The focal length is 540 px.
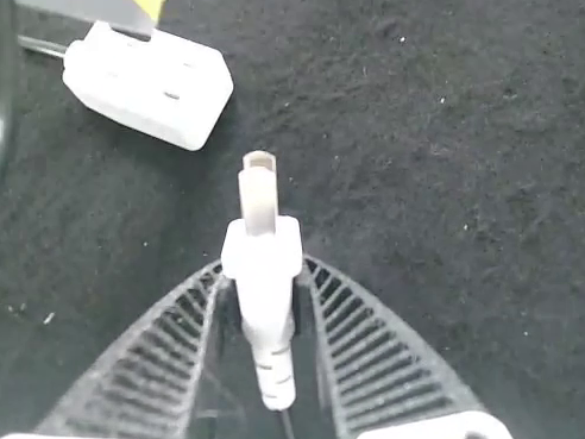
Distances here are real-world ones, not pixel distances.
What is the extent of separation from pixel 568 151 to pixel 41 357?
0.603 ft

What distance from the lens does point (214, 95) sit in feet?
0.582

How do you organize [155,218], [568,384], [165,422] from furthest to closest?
[155,218], [568,384], [165,422]

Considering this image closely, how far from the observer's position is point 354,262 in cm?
17.4

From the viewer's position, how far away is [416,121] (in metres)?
0.187

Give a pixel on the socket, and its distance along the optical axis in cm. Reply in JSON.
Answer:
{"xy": [149, 85], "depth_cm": 17.3}

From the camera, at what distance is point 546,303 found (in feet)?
0.551

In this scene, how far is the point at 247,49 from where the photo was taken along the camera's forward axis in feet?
0.650

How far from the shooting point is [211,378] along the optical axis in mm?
98

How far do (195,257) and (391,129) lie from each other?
0.262ft

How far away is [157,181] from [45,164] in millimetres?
40

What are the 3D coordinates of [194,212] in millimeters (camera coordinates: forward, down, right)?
(182, -2, -33)

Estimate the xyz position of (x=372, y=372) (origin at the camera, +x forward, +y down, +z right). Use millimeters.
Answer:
(94, 26, 14)

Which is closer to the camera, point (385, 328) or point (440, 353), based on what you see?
point (385, 328)

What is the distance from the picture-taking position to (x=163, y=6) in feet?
0.672

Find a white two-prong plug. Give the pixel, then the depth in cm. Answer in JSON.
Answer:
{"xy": [262, 273], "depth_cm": 11.7}

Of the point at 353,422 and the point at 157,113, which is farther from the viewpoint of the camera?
the point at 157,113

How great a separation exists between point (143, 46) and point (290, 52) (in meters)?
0.052

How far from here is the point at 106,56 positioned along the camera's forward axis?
0.178 m
